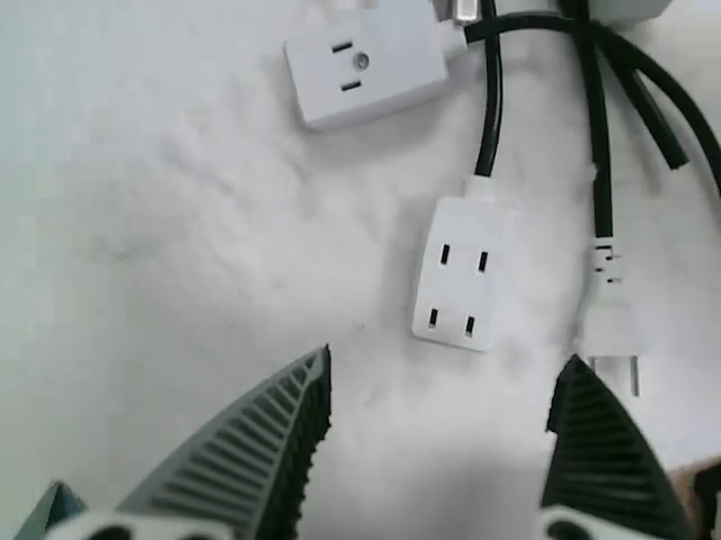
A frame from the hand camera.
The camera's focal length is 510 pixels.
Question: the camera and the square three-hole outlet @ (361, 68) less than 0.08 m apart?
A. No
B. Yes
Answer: A.

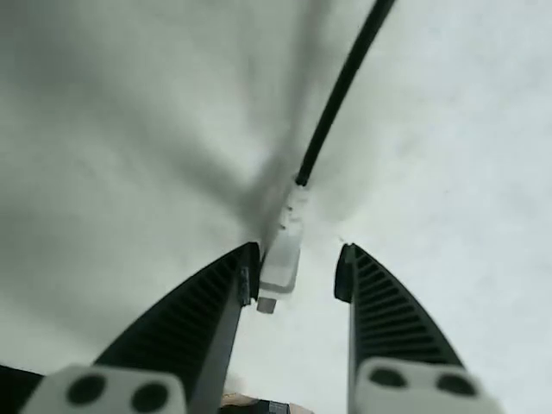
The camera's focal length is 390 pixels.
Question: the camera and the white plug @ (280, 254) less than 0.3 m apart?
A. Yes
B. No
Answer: A.

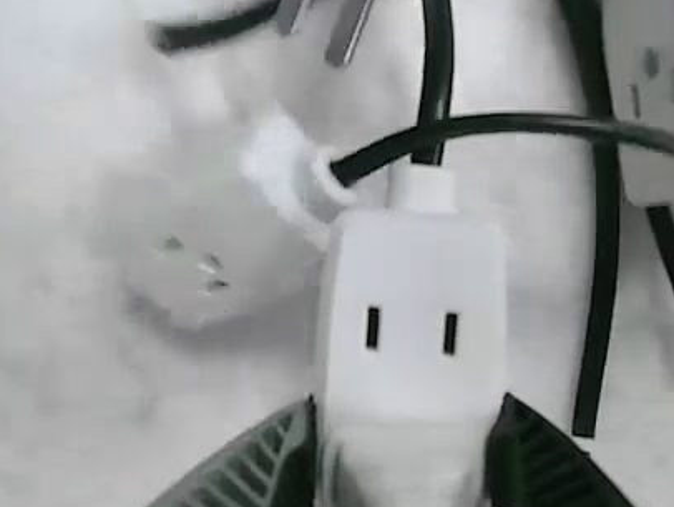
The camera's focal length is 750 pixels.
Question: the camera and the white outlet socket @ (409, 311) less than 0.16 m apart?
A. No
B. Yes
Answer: B.

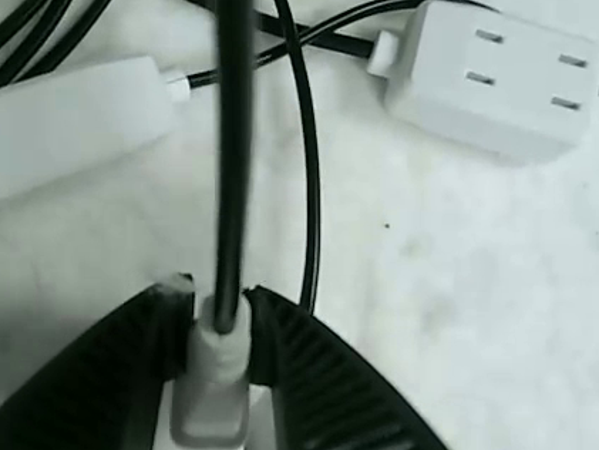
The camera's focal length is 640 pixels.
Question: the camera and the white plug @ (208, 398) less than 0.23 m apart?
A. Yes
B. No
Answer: A.

